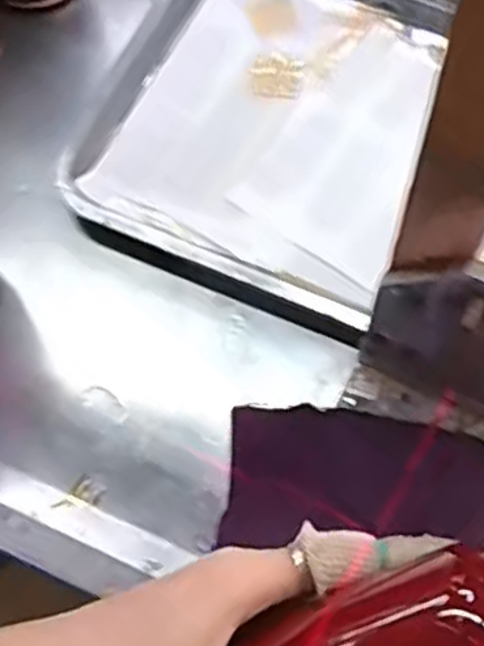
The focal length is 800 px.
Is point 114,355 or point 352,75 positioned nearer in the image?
point 114,355

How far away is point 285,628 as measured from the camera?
0.273 m

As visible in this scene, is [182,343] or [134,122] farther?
[134,122]

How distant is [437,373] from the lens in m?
0.447

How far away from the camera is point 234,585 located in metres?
0.281

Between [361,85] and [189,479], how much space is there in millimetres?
299

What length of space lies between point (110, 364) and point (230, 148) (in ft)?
0.551

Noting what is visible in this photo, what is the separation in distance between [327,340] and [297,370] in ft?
0.090

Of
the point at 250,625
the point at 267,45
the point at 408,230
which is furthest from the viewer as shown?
the point at 267,45

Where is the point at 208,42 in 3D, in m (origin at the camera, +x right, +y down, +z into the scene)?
(-0.023, -0.197, 0.591)

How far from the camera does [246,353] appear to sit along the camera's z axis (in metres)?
0.499

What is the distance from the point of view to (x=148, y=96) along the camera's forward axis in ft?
1.880

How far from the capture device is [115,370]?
0.499 metres

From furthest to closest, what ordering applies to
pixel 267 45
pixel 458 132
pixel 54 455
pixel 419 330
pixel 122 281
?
pixel 267 45, pixel 122 281, pixel 54 455, pixel 419 330, pixel 458 132

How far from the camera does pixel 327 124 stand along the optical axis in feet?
1.836

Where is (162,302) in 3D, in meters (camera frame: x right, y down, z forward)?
(-0.051, -0.012, 0.523)

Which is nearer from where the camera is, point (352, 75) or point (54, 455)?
point (54, 455)

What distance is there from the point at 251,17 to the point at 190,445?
31.8cm

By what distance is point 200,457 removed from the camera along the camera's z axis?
467mm

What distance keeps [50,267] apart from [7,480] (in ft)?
0.486

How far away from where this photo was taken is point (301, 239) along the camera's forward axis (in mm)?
527

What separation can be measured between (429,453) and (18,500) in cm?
23.8

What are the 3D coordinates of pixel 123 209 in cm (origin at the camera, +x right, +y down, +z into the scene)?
(-7.6, -7.1, 52.6)
